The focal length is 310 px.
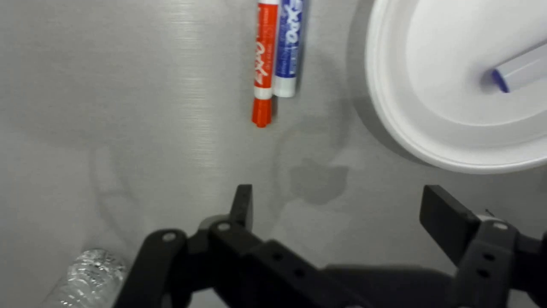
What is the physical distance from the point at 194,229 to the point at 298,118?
188mm

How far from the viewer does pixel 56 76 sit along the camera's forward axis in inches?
11.56

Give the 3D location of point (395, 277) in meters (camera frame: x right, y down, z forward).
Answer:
(0.035, 0.036, 0.093)

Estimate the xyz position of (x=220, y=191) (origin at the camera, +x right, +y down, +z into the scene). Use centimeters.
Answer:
(-6.0, 3.9, 34.0)

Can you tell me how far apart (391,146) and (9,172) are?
1.366 feet

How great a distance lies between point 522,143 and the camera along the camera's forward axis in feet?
0.85

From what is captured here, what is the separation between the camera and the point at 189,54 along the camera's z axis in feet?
0.89

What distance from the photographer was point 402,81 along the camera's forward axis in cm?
25.7

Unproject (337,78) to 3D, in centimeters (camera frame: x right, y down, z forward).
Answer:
(5.3, -6.6, 26.8)

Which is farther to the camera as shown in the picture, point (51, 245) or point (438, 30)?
point (51, 245)

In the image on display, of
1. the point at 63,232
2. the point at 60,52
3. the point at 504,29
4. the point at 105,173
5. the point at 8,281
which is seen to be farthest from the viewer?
the point at 8,281

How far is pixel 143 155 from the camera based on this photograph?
32.7 centimetres

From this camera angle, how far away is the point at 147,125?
310 mm

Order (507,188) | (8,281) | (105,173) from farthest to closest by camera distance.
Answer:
(8,281), (105,173), (507,188)

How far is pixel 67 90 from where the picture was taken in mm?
299

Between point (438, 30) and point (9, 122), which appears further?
point (9, 122)

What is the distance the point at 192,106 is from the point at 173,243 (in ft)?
0.68

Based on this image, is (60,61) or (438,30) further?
(60,61)

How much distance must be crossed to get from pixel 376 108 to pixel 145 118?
0.703 ft

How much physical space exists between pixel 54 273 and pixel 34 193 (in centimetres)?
14.3

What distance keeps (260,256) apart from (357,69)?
211 millimetres

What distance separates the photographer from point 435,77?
25.7 centimetres

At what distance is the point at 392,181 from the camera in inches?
12.34
